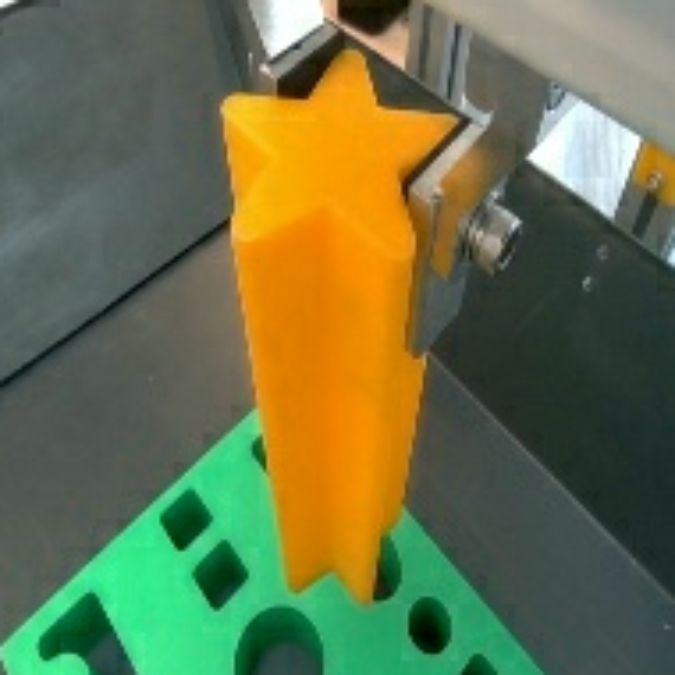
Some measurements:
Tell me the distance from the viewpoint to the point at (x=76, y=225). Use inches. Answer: 19.8 inches
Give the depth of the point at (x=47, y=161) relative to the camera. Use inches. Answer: 19.5 inches
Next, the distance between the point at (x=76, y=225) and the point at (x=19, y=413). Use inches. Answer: 5.3 inches
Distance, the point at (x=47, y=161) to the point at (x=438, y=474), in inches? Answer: 15.6 inches
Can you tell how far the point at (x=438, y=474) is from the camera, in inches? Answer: 17.2 inches
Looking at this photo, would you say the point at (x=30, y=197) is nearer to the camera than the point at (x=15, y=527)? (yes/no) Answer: no
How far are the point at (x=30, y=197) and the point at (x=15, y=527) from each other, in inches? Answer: 8.5 inches
